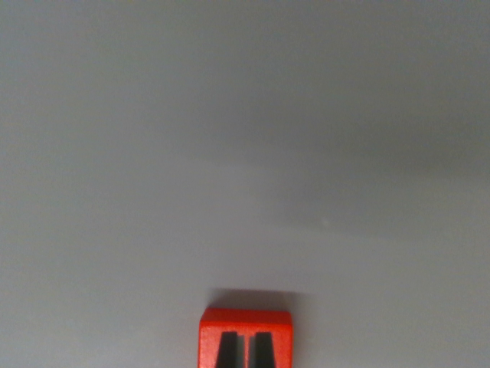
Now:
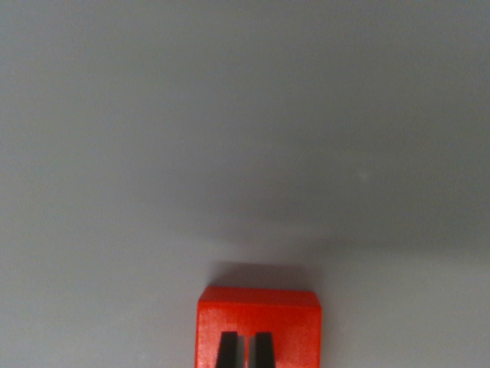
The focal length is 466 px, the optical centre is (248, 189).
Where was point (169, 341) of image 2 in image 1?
[177, 351]
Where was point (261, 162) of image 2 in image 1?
[248, 212]
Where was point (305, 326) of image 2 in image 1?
[280, 340]
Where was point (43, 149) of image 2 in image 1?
[79, 203]
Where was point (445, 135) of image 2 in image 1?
[388, 191]
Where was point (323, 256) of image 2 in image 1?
[296, 284]
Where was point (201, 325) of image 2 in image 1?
[202, 339]
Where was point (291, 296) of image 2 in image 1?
[271, 316]
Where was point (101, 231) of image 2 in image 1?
[124, 265]
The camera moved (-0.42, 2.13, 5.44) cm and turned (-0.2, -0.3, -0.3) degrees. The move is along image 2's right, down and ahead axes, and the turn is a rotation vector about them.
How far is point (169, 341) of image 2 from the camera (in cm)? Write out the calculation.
In image 1: (177, 351)
Lens distortion: small
Corrected for the turn = (177, 351) rotated by (0.2, 0.3, 0.3) degrees = (179, 349)
Disparity in x = 179 − 169 = 10 px
Pixels from centre = 179 − 248 = -69 px
Depth = (focal length × move right − pixels from centre × move ahead) / disparity = (466 × (-0.42) − (-69) × 5.44) / 10 = (-195.72 − (-375.36)) / 10 = 179.64 / 10 = 18.0 cm
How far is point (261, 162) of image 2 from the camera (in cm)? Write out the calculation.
In image 1: (248, 212)
Lens distortion: small
Corrected for the turn = (248, 212) rotated by (0.2, 0.3, 0.3) degrees = (250, 210)
Disparity in y = 210 − 162 = 48 px
Pixels from centre = 210 − 189 = 21 px
Depth = (focal length × move down − pixels from centre × move ahead) / disparity = (466 × 2.13 − 21 × 5.44) / 48 = (992.58 − 114.24) / 48 = 878.34 / 48 = 18.3 cm
